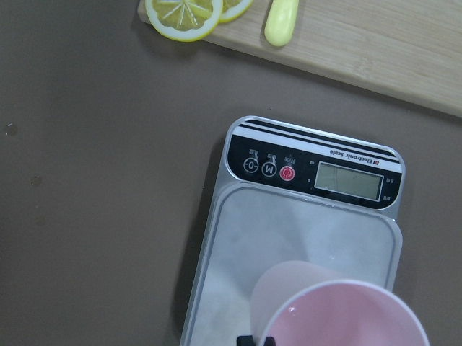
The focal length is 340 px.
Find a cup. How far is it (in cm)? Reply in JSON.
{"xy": [350, 321], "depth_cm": 21.4}
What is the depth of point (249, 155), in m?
0.260
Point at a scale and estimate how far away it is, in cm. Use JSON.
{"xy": [302, 194], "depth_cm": 25.2}
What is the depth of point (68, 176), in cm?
27.0
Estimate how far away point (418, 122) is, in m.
0.293
